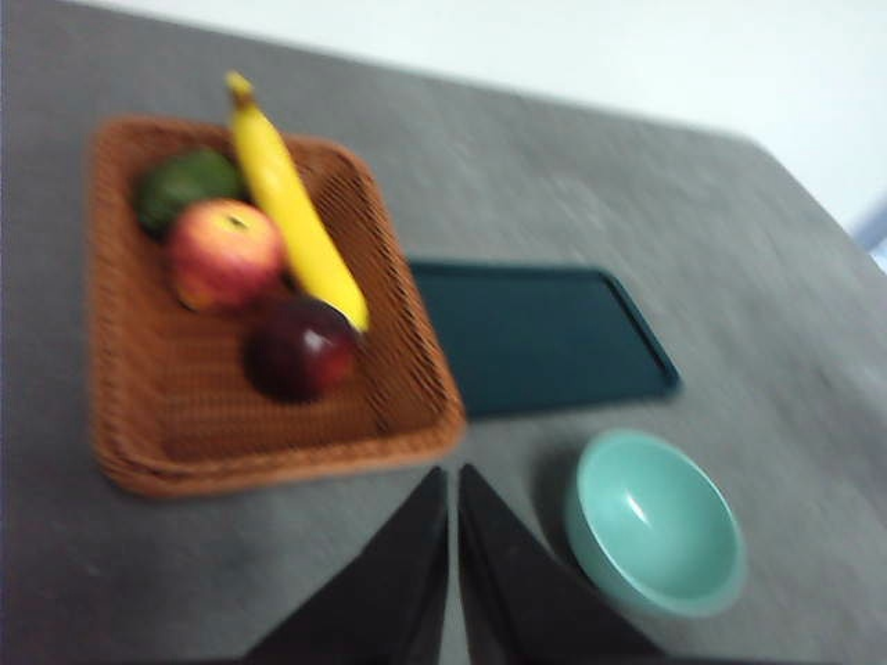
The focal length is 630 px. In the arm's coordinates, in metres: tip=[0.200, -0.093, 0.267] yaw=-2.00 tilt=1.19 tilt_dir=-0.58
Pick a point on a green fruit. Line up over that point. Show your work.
Green fruit: at (186, 180)
Where the gripper would land: below the picture
Gap right in the picture ≈ -0.130 m
Gap up in the picture ≈ 0.305 m
Picture right, in the arm's axes = (cos(yaw), sin(yaw)) = (cos(-2.00), sin(-2.00)) = (-0.416, -0.909)
Picture up, in the arm's axes = (-sin(yaw), cos(yaw)) = (0.909, -0.416)
Move = gap right · picture right + gap up · picture up = -0.130 · (-0.416, -0.909) + 0.305 · (0.909, -0.416) = (0.331, -0.009) m
New position = tip + move = (0.200, -0.093) + (0.331, -0.009) = (0.531, -0.102) m
Distance to move = √(0.331² + (-0.009)²) = 0.331 m
Lined up already (within 0.02 m)? 0.331 ≥ 0.02, so no
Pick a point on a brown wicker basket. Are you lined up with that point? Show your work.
Brown wicker basket: at (130, 403)
Where the gripper would land: below the picture
Gap right in the picture ≈ -0.106 m
Gap up in the picture ≈ 0.137 m
Picture right, in the arm's axes = (cos(yaw), sin(yaw)) = (cos(-2.00), sin(-2.00)) = (-0.416, -0.909)
Picture up, in the arm's axes = (-sin(yaw), cos(yaw)) = (0.909, -0.416)
Move = gap right · picture right + gap up · picture up = -0.106 · (-0.416, -0.909) + 0.137 · (0.909, -0.416) = (0.169, 0.039) m
New position = tip + move = (0.200, -0.093) + (0.169, 0.039) = (0.369, -0.054) m
Distance to move = √(0.169² + 0.039²) = 0.173 m
Lined up (within 0.02 m)? 0.173 ≥ 0.02, so no
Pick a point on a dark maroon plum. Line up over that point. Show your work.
Dark maroon plum: at (301, 348)
Where the gripper would land: below the picture
Gap right in the picture ≈ -0.032 m
Gap up in the picture ≈ 0.189 m
Picture right, in the arm's axes = (cos(yaw), sin(yaw)) = (cos(-2.00), sin(-2.00)) = (-0.416, -0.909)
Picture up, in the arm's axes = (-sin(yaw), cos(yaw)) = (0.909, -0.416)
Move = gap right · picture right + gap up · picture up = -0.032 · (-0.416, -0.909) + 0.189 · (0.909, -0.416) = (0.185, -0.050) m
New position = tip + move = (0.200, -0.093) + (0.185, -0.050) = (0.385, -0.143) m
Distance to move = √(0.185² + (-0.050)²) = 0.192 m
Lined up already (within 0.02 m)? 0.192 ≥ 0.02, so no
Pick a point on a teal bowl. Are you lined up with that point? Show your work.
Teal bowl: at (654, 542)
Where the gripper would land: below the picture
Gap right in the picture ≈ 0.243 m
Gap up in the picture ≈ 0.156 m
Picture right, in the arm's axes = (cos(yaw), sin(yaw)) = (cos(-2.00), sin(-2.00)) = (-0.416, -0.909)
Picture up, in the arm's axes = (-sin(yaw), cos(yaw)) = (0.909, -0.416)
Move = gap right · picture right + gap up · picture up = 0.243 · (-0.416, -0.909) + 0.156 · (0.909, -0.416) = (0.041, -0.286) m
New position = tip + move = (0.200, -0.093) + (0.041, -0.286) = (0.241, -0.379) m
Distance to move = √(0.041² + (-0.286)²) = 0.289 m
Lined up (within 0.02 m)? 0.289 ≥ 0.02, so no
